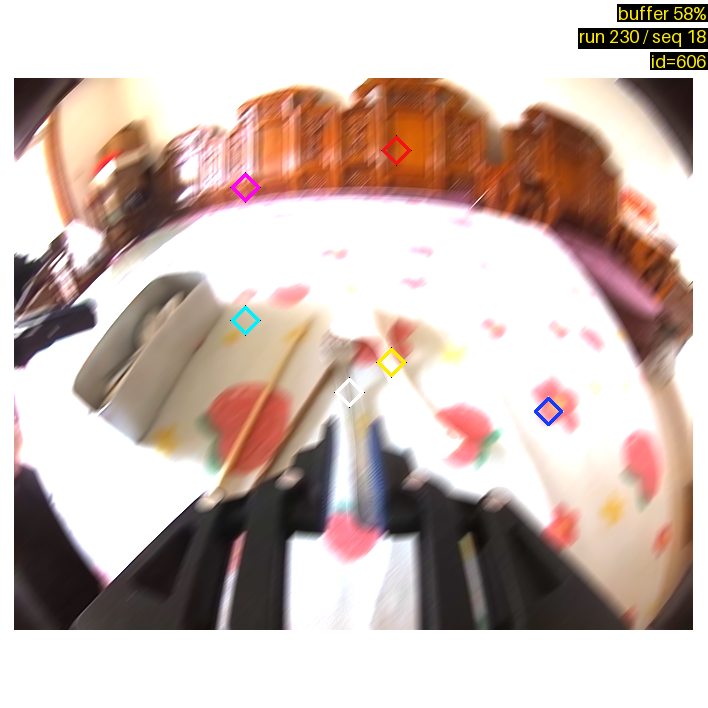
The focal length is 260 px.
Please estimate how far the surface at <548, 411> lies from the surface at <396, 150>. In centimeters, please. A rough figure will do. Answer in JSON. {"answer_cm": 124}
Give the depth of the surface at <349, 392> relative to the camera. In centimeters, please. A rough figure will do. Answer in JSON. {"answer_cm": 19}
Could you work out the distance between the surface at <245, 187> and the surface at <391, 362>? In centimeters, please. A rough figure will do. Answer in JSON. {"answer_cm": 151}
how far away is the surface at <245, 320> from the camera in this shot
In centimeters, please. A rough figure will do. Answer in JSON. {"answer_cm": 27}
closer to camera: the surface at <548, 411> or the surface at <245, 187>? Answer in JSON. {"answer": "surface at <548, 411>"}
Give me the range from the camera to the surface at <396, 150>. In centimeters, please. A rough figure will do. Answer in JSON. {"answer_cm": 89}
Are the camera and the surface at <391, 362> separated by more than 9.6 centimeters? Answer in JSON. {"answer": true}
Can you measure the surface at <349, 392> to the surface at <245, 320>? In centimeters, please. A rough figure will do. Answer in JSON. {"answer_cm": 16}
